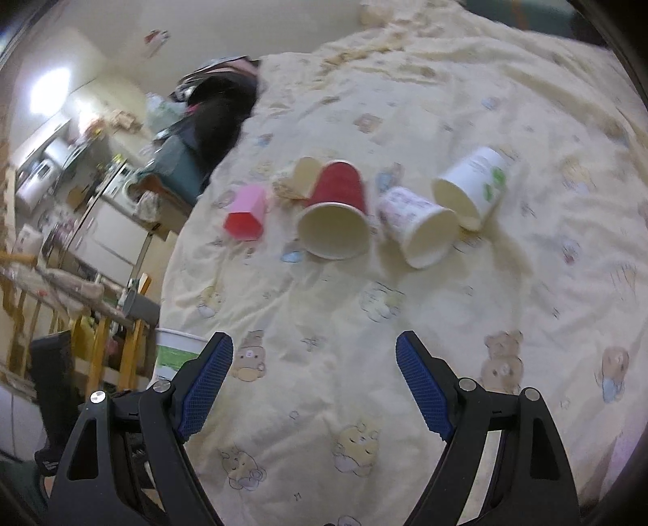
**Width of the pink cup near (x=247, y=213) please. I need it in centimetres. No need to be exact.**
I'd say 6cm.

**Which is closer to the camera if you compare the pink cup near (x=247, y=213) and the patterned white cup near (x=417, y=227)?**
The patterned white cup is closest.

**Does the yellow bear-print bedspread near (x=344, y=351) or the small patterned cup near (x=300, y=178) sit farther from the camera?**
The farther one is the small patterned cup.

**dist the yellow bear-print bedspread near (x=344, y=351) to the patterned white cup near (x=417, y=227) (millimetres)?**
Best guess: 141mm.

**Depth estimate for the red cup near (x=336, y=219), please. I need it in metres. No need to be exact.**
The red cup near (x=336, y=219) sits about 0.27m away.

